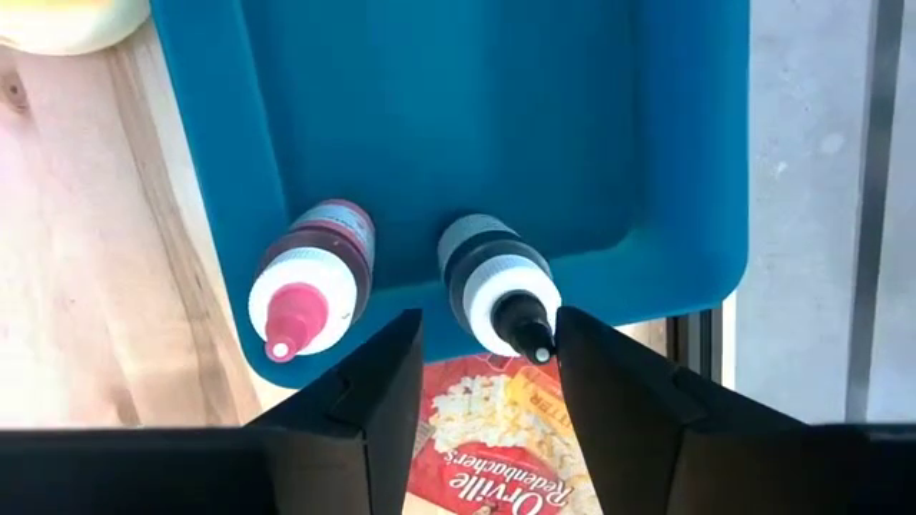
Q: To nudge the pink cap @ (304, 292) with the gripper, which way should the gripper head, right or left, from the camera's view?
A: left
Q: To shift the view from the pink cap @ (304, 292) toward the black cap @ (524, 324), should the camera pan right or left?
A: right
